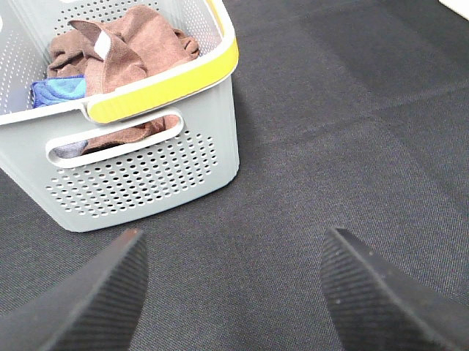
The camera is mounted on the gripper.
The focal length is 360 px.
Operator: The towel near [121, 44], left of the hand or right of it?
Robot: Left
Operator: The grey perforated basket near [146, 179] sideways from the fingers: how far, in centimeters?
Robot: 8.7 cm to the left
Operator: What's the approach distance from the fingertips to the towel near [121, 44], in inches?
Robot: Roughly 16.1 in
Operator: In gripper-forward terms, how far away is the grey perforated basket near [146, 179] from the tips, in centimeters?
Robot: Roughly 24.8 cm
